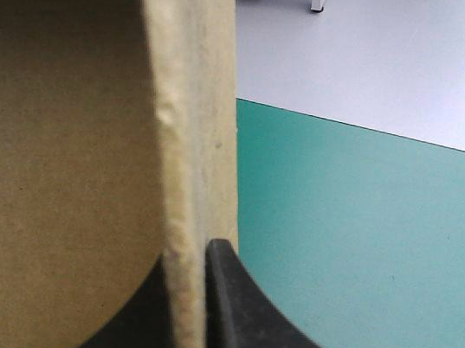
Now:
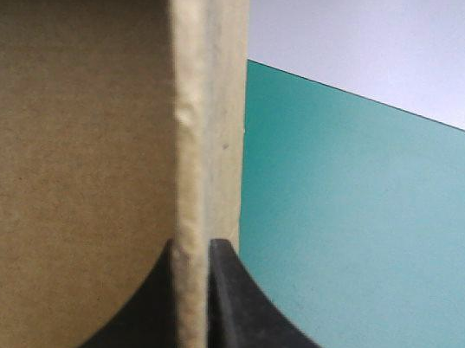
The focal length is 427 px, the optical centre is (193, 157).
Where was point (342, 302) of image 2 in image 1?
[268, 258]
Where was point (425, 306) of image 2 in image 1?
[328, 254]
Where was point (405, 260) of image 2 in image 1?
[314, 223]
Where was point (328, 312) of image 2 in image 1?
[259, 267]
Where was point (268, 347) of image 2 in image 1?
on the gripper
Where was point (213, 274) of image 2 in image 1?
on the gripper
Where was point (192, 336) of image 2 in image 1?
moved
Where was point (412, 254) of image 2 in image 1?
[318, 219]
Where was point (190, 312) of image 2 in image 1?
moved
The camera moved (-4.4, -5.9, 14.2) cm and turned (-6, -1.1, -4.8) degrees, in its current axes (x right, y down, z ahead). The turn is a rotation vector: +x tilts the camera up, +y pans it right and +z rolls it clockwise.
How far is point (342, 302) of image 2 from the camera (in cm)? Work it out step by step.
Same point in image 1: (268, 258)
Lens distortion: small
With the camera's turn undone = (268, 258) rotated by (6, 1.1, 4.8) degrees = (268, 218)
Disparity in y = 218 - 302 = -84 px
Pixels from centre = 218 - 157 = 61 px
Depth = (focal length · move down - pixels from centre · move ahead) / disparity = (427 · (-5.9) - 61 · 14.2) / (-84) = (-2519.3 - 866.2) / (-84) = -3385.5 / (-84) = 40.3 cm
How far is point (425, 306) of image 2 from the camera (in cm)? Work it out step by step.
Same point in image 1: (328, 254)
Lens distortion: small
With the camera's turn undone = (328, 254) rotated by (6, 1.1, 4.8) degrees = (328, 219)
Disparity in x = 328 - 425 = -97 px
Pixels from centre = 328 - 193 = 135 px
Depth = (focal length · move right - pixels from centre · move ahead) / disparity = (427 · (-4.4) - 135 · 14.2) / (-97) = (-1878.8 - 1917) / (-97) = -3795.8 / (-97) = 39.1 cm
